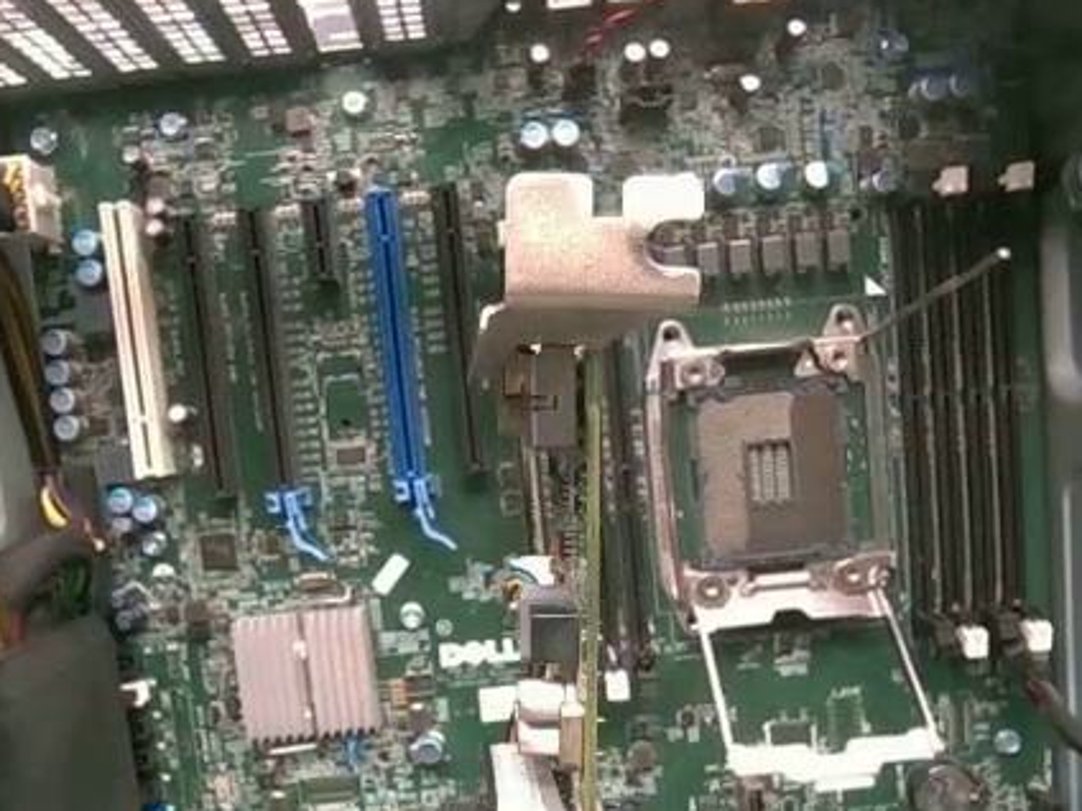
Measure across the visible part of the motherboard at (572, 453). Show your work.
Physical size ≈ 30.6 cm
Edges: (106, 516), (1040, 391)
Size in the image = √((1040 - 106)² + (516 - 391)²) = 942 px
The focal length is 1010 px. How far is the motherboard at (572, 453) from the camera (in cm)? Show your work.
Distance = focal length · physical size / size in the image = 1010 · 30.6 / 942 = 32.8 cm
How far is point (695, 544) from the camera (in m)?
0.329
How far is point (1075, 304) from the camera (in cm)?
31.2
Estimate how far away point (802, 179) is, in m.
0.313
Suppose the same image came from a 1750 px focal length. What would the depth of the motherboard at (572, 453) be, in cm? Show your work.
Distance = focal length · physical size / size in the image = 1750 · 30.6 / 942 = 56.8 cm
